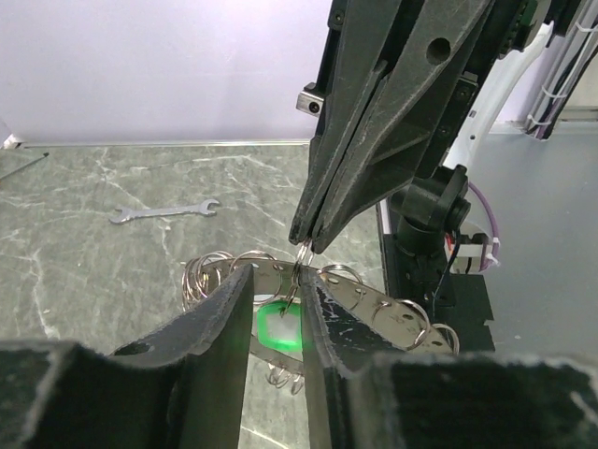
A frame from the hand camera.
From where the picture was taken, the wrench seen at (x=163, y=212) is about 63.4 cm away.
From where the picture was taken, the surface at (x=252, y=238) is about 59.5 cm away.
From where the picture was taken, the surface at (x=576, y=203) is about 61.6 cm away.
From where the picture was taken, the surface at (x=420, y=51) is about 13.9 cm away.
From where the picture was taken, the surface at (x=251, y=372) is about 46.7 cm away.
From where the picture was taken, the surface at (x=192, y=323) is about 9.1 cm away.
